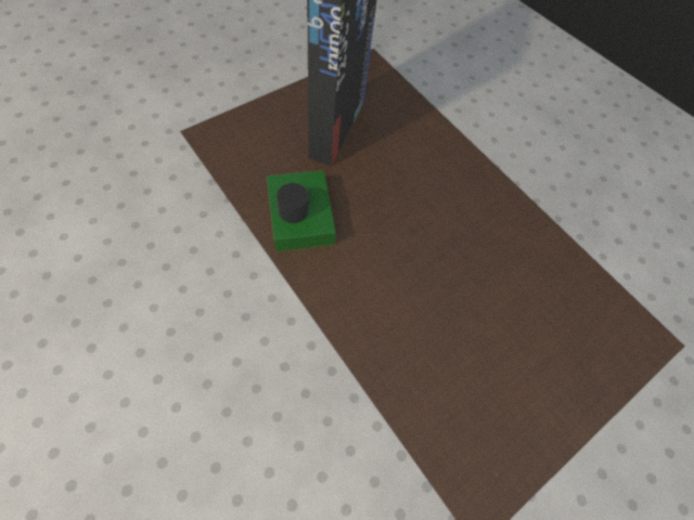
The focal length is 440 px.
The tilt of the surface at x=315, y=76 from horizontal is 90 deg.
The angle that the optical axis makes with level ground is 62 deg.
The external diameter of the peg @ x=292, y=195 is 2.3 centimeters.
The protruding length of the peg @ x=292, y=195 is 2.0 centimeters.
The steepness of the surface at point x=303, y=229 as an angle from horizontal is 1 deg.
